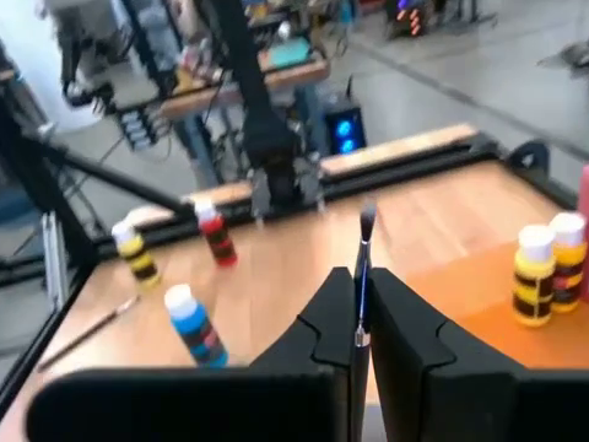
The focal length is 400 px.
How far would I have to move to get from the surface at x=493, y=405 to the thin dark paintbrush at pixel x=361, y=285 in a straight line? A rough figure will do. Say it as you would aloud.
Two inches
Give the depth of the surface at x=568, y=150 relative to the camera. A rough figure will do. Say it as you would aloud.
Ninety inches
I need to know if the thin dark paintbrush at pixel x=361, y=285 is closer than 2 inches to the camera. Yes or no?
No
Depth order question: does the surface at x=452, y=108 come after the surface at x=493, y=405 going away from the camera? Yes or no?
Yes
